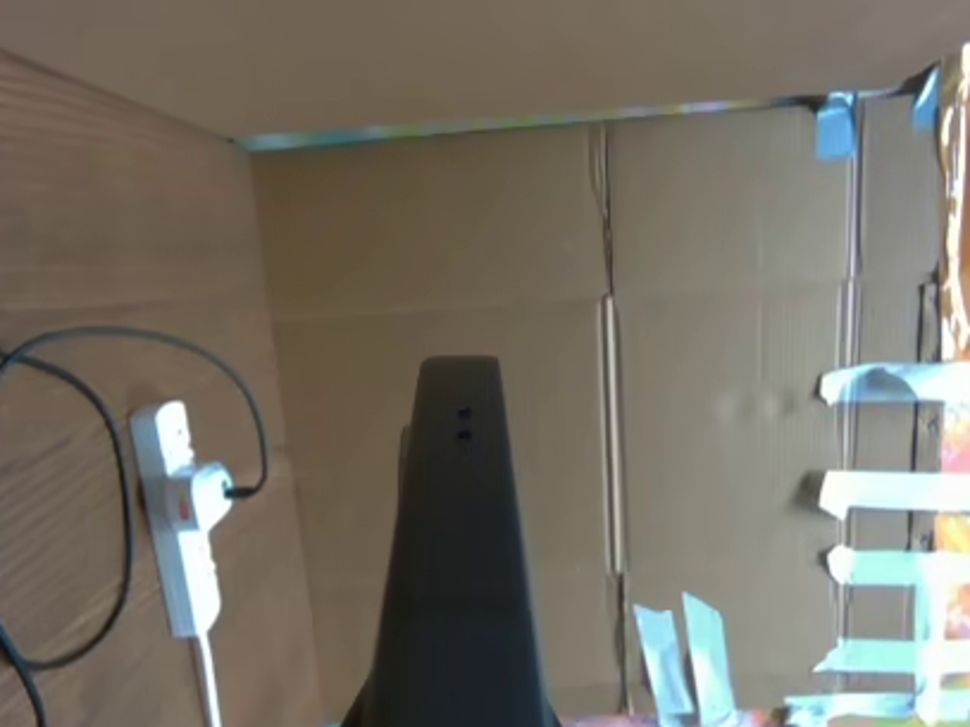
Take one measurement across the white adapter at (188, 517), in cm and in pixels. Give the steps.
Actual size ≈ 6.5 cm
Edges: (151, 525), (231, 509)
Apparent size = sqrt((231 - 151)^2 + (525 - 509)^2) = 82 px
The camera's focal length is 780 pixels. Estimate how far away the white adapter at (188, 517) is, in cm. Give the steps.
Distance from the camera = focal length * actual size / apparent size = 780 * 6.5 / 82 = 61.8 cm
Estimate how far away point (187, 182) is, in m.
0.778
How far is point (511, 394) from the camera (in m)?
1.021
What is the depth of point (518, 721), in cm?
7.4
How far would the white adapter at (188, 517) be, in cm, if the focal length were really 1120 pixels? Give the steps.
Distance from the camera = focal length * actual size / apparent size = 1120 * 6.5 / 82 = 88.8 cm
